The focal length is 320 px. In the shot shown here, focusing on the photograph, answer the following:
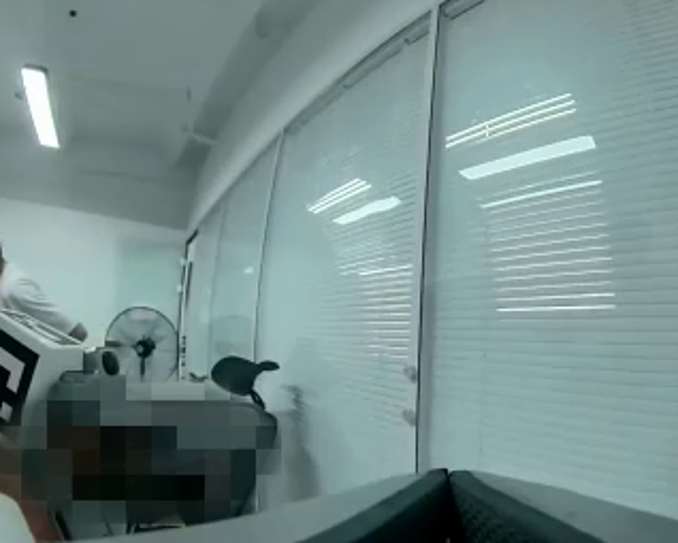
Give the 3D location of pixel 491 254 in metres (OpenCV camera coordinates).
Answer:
(0.325, -0.043, 0.649)

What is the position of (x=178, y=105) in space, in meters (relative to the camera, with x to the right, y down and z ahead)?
(-1.751, -1.726, 3.329)

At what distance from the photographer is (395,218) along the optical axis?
94.4 cm

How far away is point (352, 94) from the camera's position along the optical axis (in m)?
1.354

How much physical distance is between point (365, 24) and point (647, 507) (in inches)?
76.67

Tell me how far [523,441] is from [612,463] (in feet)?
0.586

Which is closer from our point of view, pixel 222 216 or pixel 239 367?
pixel 239 367

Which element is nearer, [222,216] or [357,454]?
[357,454]

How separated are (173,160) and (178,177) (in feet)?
0.766

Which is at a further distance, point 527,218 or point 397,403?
point 397,403

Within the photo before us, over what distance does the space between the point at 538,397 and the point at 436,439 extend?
0.291 m

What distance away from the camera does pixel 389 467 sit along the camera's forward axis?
0.805 meters

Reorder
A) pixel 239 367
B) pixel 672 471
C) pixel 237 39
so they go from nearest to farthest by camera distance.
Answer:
pixel 672 471, pixel 239 367, pixel 237 39

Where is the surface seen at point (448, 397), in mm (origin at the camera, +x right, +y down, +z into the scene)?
(240, 289, 672)

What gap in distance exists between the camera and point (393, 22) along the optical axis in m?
1.182

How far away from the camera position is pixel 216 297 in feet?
8.650

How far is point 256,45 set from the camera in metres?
2.556

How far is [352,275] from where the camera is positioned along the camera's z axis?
3.556ft

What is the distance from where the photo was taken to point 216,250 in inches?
112.76

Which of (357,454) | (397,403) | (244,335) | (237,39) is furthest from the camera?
(237,39)

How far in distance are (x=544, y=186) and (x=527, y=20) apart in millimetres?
536

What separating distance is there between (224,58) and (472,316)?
10.139 ft

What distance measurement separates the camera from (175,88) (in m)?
3.067
